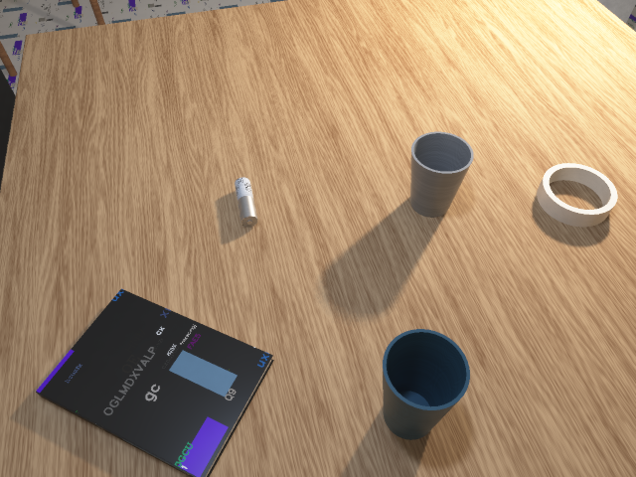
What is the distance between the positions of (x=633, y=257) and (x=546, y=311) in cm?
14.6

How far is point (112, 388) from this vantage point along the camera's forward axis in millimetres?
509

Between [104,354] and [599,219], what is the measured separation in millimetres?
601

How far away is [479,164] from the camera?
28.53 inches

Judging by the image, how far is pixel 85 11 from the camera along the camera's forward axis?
228.8 centimetres

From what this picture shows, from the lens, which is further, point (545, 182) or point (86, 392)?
point (545, 182)

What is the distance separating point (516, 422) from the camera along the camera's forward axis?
0.499 metres

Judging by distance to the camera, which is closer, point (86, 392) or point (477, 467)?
point (477, 467)

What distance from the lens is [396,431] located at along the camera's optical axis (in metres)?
0.483

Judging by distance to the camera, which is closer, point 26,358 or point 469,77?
point 26,358

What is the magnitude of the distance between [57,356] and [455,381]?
406mm

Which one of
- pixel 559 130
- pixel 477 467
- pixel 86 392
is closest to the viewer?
pixel 477 467

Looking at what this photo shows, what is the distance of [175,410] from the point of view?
49.5 cm

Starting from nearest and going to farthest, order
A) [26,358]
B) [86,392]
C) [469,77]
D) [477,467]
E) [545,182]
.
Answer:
[477,467] < [86,392] < [26,358] < [545,182] < [469,77]

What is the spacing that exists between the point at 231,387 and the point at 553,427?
0.314 m

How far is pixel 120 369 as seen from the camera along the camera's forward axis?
0.521 metres

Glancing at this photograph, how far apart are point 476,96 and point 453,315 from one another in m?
0.411

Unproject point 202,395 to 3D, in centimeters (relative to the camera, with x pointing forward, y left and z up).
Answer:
(50.4, 11.3, -15.3)

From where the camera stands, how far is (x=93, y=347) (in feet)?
1.760

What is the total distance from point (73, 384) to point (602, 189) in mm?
672

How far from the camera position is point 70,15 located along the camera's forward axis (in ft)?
7.436

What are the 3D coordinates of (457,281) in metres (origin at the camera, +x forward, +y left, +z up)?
(0.601, -0.163, -0.050)

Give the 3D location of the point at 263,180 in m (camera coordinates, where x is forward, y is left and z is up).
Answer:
(0.706, 0.074, 0.080)
